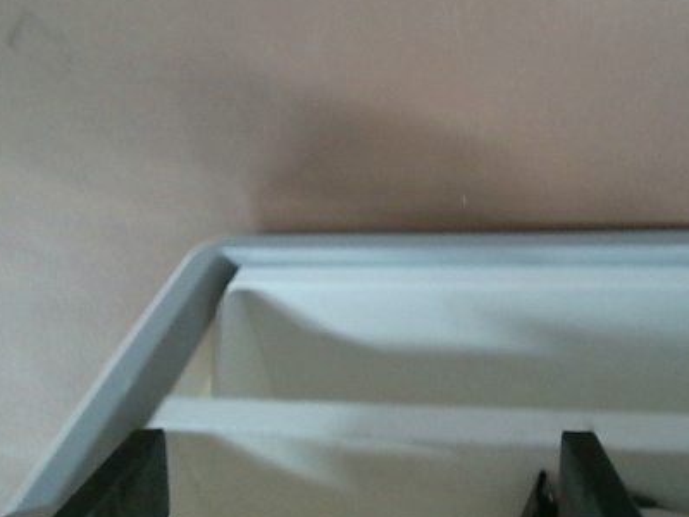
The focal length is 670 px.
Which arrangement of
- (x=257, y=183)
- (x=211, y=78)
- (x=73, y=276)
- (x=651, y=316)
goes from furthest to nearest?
(x=73, y=276), (x=257, y=183), (x=211, y=78), (x=651, y=316)

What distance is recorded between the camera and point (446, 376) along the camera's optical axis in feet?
0.87

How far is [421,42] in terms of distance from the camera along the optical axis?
0.22m

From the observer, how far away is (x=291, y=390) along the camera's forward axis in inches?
11.25

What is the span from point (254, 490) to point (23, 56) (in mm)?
183

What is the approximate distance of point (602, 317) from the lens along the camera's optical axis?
0.754 feet

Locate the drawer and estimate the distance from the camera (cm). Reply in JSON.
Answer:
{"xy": [576, 364], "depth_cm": 24.6}

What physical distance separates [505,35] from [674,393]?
148 millimetres

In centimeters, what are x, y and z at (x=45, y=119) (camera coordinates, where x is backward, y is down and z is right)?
(-27.7, -5.6, -12.0)

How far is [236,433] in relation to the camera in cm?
19.9

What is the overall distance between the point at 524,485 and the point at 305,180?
0.14 m

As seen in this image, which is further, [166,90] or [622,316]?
[166,90]

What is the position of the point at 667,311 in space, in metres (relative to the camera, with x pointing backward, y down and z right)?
(-0.222, 0.018, 0.111)

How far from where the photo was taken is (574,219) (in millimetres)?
239

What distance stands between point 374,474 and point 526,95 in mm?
129

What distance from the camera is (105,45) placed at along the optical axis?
249mm

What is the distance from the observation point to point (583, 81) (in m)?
0.21

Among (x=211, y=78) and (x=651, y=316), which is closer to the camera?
(x=651, y=316)
